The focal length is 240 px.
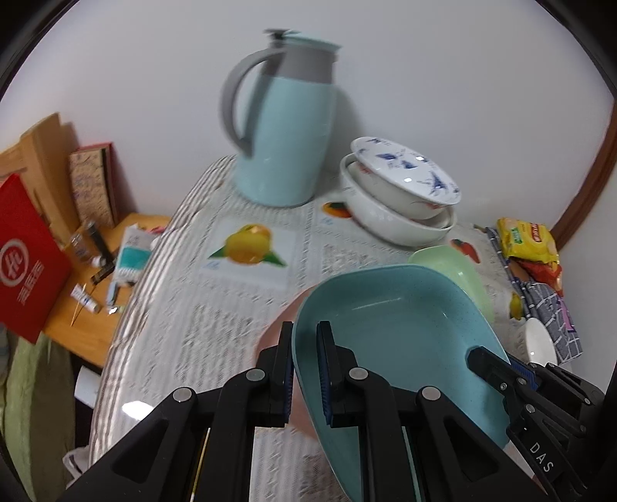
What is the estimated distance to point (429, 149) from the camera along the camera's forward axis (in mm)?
366

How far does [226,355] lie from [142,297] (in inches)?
4.35

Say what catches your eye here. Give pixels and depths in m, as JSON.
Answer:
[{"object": "desk", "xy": [185, 309], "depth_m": 0.210}]

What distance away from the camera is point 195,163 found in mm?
413

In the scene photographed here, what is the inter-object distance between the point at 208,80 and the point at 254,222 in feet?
0.916

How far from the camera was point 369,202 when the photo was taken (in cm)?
27.1

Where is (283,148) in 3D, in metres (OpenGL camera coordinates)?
(-0.026, 0.145, -0.261)

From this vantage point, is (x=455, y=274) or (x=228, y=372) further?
(x=455, y=274)

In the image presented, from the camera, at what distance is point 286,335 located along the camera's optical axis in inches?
4.09

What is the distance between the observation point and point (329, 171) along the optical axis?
0.428 m

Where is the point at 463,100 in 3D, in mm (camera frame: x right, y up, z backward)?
(287, 303, -273)

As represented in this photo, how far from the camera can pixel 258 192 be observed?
0.313m

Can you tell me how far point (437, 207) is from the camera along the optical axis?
0.869 feet

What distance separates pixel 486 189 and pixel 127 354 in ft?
2.249

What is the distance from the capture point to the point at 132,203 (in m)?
0.483

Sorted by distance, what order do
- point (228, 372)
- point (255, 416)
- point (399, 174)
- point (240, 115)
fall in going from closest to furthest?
point (255, 416) < point (228, 372) < point (240, 115) < point (399, 174)

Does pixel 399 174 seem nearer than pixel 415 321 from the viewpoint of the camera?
No

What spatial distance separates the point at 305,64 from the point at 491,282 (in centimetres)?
45.4
